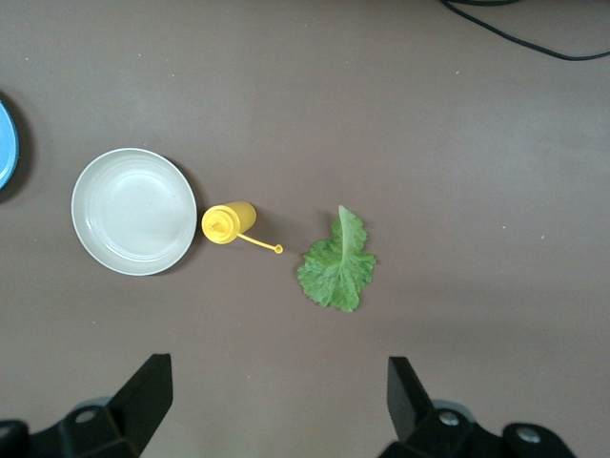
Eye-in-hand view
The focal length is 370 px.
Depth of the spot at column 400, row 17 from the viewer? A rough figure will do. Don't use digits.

fifty-four centimetres

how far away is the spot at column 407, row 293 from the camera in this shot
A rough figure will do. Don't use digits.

sixty centimetres

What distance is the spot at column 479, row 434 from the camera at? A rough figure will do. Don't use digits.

ten centimetres

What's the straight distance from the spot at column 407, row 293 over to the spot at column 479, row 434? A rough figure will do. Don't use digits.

fifty-one centimetres

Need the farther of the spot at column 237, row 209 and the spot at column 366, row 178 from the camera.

the spot at column 366, row 178

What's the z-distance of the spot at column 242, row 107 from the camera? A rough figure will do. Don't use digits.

fifty-seven centimetres

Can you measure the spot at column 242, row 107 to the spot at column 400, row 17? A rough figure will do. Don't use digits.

twenty-seven centimetres

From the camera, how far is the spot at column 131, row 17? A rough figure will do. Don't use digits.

fifty-five centimetres

